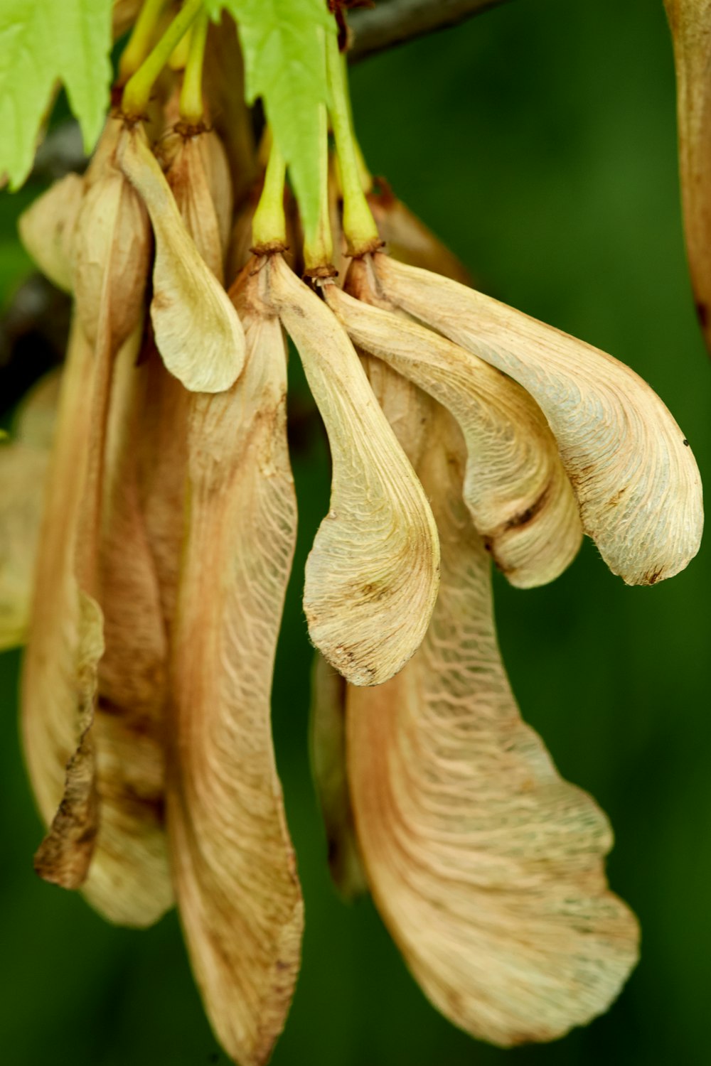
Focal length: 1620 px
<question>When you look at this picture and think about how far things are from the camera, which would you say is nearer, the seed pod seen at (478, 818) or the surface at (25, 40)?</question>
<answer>The surface at (25, 40).</answer>
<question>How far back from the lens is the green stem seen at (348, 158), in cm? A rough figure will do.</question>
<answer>9 centimetres.</answer>
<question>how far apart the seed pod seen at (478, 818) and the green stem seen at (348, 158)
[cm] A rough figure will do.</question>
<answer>4 centimetres.</answer>
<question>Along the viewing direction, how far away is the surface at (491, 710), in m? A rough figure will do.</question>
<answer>0.10 metres.</answer>
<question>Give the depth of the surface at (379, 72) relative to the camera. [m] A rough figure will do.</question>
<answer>0.14 metres.</answer>
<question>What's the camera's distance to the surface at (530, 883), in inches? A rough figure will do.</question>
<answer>4 inches.</answer>
